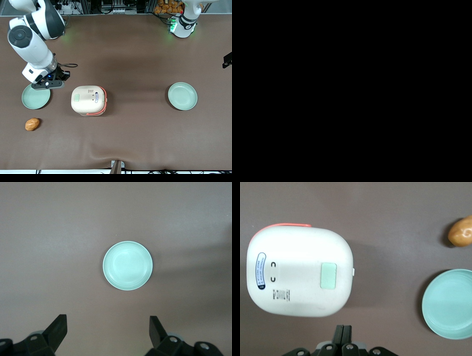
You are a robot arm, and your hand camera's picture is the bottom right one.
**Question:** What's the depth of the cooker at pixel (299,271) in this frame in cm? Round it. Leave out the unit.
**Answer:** 27

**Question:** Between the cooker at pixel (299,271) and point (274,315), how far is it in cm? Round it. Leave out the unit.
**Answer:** 27

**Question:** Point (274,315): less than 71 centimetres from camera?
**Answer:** Yes

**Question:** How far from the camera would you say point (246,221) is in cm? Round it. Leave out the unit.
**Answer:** 44

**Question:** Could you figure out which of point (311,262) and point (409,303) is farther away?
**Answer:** point (409,303)

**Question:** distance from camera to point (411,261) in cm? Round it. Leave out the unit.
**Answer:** 45

